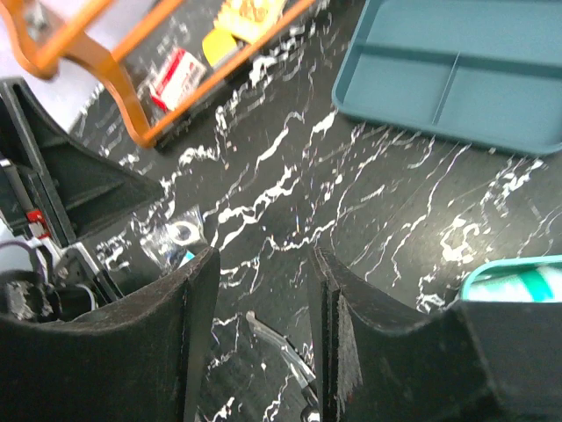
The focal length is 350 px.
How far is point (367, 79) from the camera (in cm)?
37.6
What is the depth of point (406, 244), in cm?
33.4
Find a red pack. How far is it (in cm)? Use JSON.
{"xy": [175, 77], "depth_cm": 45.1}
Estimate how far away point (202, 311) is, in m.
0.12
